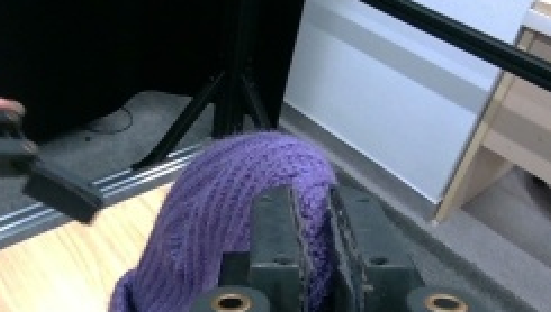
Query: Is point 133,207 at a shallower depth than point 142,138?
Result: Yep
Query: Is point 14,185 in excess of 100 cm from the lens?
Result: Yep
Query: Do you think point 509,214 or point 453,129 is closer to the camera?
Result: point 453,129
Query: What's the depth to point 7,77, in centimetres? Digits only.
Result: 135
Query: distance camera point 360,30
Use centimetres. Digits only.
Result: 157
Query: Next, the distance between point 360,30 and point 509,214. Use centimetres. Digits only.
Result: 80
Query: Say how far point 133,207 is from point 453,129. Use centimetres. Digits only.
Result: 108
